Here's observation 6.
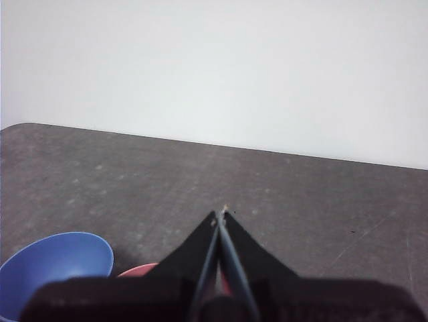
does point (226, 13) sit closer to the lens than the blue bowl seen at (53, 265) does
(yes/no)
no
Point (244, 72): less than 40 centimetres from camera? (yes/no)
no
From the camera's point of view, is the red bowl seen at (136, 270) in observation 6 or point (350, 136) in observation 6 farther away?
Point (350, 136) in observation 6 is more distant.
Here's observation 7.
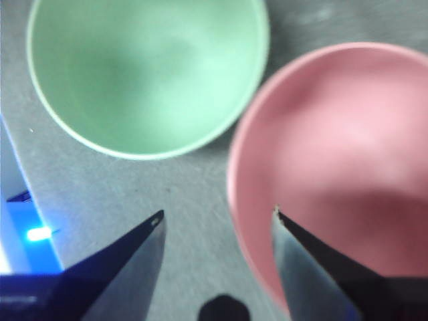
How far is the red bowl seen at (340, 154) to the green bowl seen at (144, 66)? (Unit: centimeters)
Somewhere around 17.1 centimetres.
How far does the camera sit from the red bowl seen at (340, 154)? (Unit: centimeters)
It's about 23.0 centimetres away.
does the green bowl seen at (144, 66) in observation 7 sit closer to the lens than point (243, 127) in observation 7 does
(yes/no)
no
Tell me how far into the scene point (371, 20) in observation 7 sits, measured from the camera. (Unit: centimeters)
23.7 centimetres, roughly.
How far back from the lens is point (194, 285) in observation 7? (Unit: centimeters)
About 24.6 centimetres from the camera.
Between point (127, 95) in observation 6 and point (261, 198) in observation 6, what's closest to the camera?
That would be point (261, 198) in observation 6.
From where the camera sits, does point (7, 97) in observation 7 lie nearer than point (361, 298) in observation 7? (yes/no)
no
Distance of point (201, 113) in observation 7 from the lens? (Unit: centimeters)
Point (201, 113) in observation 7 sits about 23.7 centimetres away.
